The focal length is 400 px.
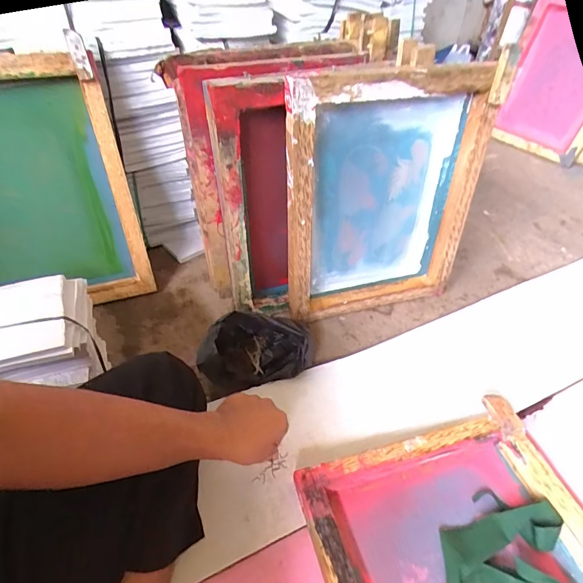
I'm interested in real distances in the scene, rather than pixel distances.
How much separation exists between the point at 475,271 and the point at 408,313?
0.231m

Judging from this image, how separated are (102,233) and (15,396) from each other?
0.528 meters

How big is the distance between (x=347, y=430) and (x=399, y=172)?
0.461 metres

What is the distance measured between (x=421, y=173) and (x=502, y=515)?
22.14 inches

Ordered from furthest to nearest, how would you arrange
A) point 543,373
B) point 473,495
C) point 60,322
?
point 543,373
point 473,495
point 60,322

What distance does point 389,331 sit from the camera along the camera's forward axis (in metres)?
0.839

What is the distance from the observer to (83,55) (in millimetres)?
650

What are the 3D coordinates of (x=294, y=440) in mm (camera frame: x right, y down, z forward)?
(4, 245, 651)

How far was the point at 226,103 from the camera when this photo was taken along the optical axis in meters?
0.557

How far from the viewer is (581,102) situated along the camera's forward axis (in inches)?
47.12

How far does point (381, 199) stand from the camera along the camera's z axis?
736 mm

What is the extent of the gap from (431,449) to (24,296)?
2.125ft

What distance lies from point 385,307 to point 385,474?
1.215ft

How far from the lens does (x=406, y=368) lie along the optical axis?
0.752 m

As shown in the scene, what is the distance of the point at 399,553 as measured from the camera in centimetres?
54.0

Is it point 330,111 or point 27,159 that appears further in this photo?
point 27,159

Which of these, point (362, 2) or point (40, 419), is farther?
point (362, 2)

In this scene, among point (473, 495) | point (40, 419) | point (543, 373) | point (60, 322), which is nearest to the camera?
point (40, 419)

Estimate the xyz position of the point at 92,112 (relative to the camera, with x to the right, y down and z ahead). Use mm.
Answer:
(-353, -317, 700)

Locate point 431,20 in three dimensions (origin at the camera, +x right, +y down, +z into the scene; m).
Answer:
(0.478, -0.927, 1.352)

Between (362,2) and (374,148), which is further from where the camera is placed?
(362,2)

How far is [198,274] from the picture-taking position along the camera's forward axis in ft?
3.019

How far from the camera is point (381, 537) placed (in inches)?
21.75
